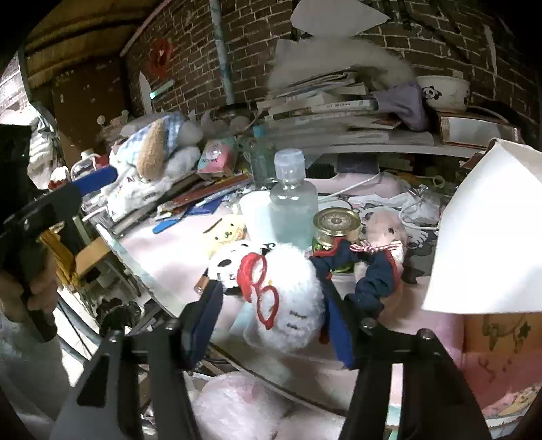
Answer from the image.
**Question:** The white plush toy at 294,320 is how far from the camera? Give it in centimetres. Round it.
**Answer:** 9

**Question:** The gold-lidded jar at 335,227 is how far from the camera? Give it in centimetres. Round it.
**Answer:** 17

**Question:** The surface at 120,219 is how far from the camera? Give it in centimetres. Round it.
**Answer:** 32

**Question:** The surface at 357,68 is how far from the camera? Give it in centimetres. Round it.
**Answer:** 28

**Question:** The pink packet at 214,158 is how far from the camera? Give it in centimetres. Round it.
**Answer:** 40

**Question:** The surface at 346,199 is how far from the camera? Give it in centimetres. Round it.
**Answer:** 30

